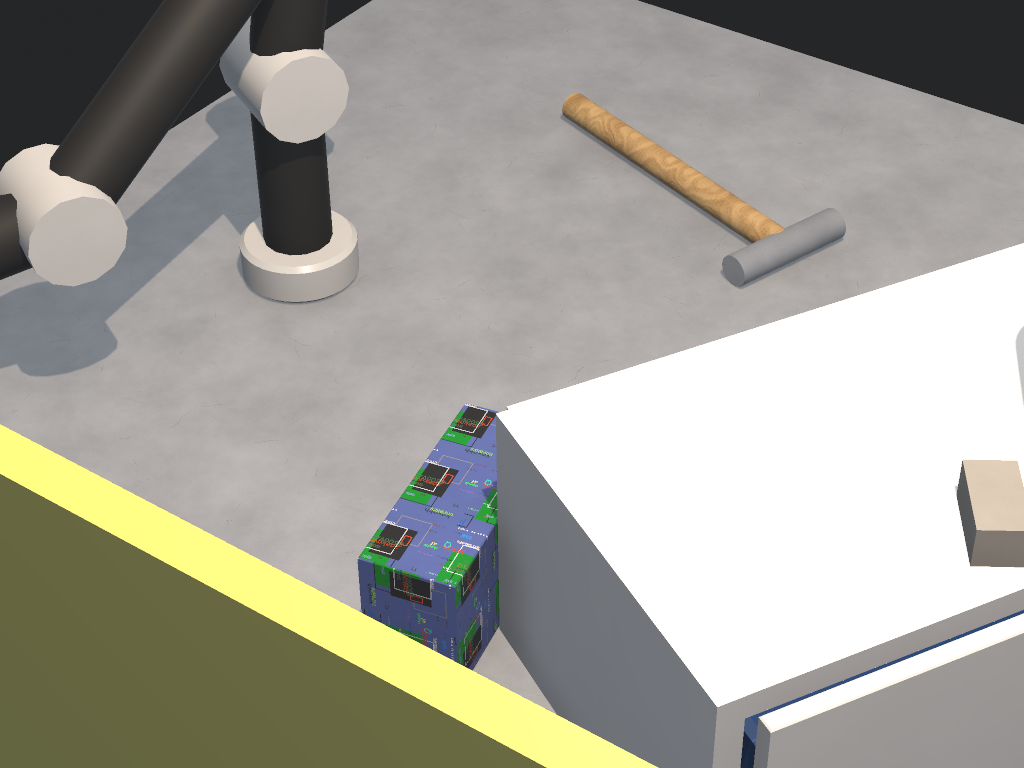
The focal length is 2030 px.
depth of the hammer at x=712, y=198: 1.67 metres
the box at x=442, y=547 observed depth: 1.25 metres
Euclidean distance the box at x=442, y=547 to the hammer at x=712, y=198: 0.54 metres
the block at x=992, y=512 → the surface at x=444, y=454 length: 0.37 metres
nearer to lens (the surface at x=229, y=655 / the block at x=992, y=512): The surface at x=229, y=655
